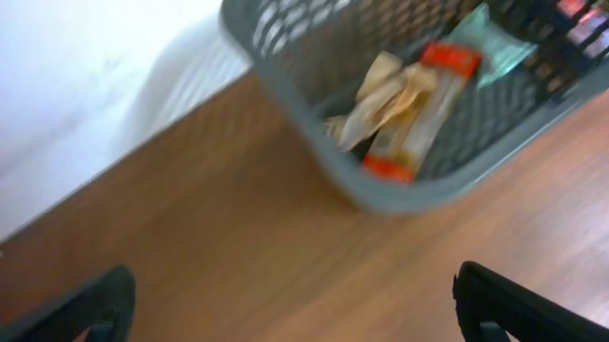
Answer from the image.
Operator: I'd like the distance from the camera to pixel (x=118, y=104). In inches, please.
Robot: 20.2
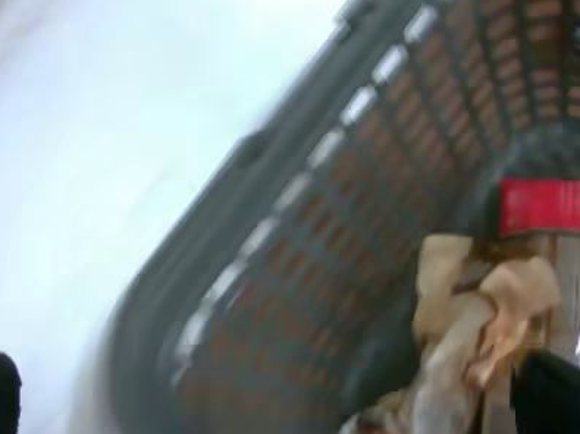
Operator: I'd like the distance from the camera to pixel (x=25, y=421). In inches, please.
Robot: 17.1
